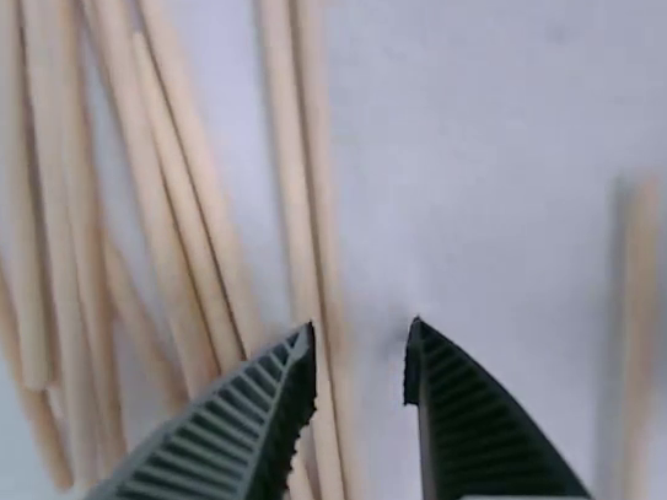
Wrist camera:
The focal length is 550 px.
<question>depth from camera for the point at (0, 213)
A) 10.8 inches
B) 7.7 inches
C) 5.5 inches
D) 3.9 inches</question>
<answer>C) 5.5 inches</answer>
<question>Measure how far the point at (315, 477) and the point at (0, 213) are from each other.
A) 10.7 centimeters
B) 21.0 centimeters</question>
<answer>A) 10.7 centimeters</answer>
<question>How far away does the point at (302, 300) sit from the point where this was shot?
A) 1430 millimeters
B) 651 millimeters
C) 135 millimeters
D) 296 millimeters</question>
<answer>C) 135 millimeters</answer>
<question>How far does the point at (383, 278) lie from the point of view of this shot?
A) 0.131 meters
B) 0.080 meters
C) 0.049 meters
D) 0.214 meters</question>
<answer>A) 0.131 meters</answer>
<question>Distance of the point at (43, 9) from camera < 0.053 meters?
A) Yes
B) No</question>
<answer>B) No</answer>
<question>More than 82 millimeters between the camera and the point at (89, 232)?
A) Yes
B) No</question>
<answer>A) Yes</answer>
